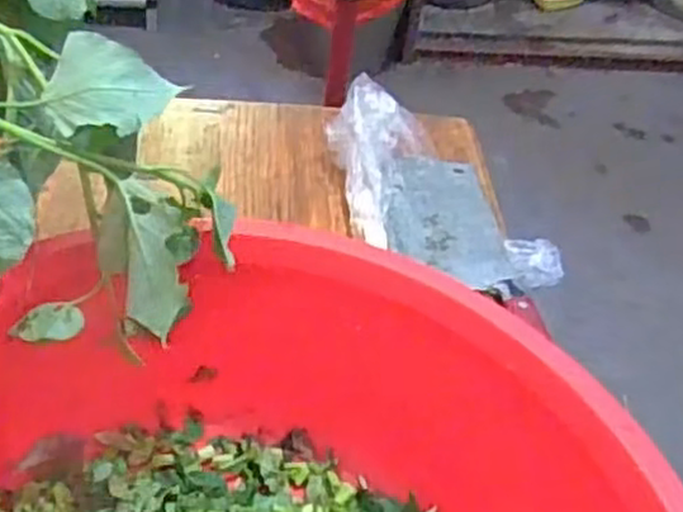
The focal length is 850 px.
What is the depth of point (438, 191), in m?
0.661
